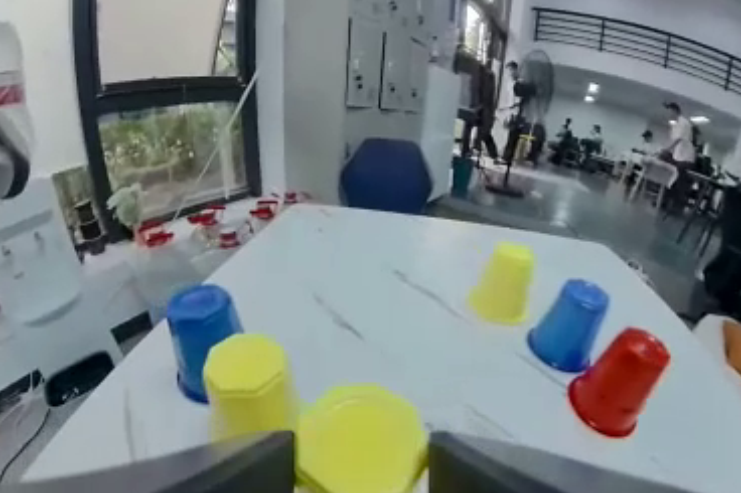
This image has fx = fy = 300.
the blue cap located at (564, 335) or the yellow cup located at (498, 298) nearer to camera
1. the yellow cup 2. the blue cap
2
Could you tell me the width of the yellow cup located at (498, 298)?
1. 2.1 inches 2. 1.2 inches
1
Using depth, how far is the blue cap located at (564, 335) from the yellow cup located at (498, 298)?
1. 3.3 inches 2. 2.4 inches 3. 4.7 inches
1
